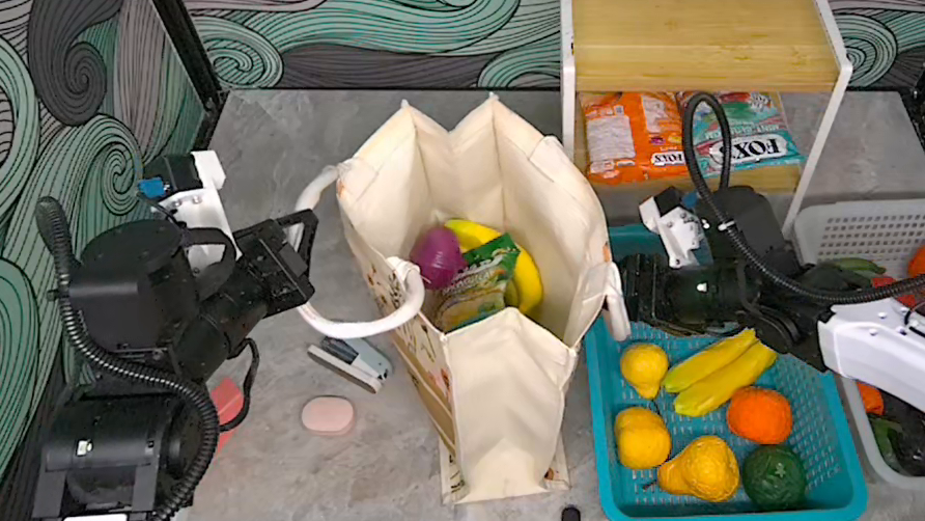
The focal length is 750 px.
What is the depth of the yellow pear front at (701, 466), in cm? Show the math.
Real size ≈ 8.2 cm
Edges: (663, 459), (739, 473)
Size in pixels = √((739 − 663)² + (473 − 459)²) = 77 px
Distance = focal length × real size ÷ size in pixels = 750 × 8.2 ÷ 77 = 79.9 cm
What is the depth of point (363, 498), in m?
0.836
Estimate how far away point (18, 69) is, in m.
0.824
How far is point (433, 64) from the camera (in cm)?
123.0
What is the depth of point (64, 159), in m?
0.904
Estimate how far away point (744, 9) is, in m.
0.856
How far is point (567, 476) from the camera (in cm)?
84.8
